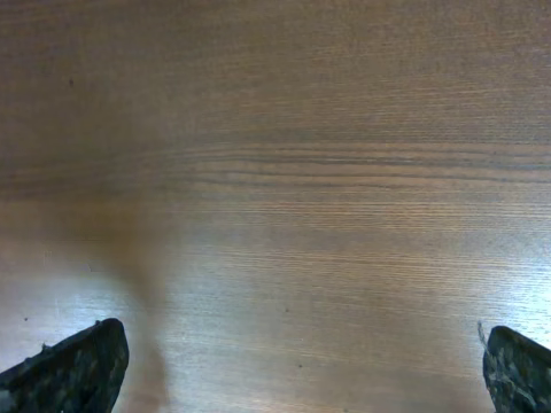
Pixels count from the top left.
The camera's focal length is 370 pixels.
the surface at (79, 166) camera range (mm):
397
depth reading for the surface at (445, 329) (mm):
314
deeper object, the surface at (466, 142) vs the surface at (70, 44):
surface at (70, 44)
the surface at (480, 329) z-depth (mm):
304
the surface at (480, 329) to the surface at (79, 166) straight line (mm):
413
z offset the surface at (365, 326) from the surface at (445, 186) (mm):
54
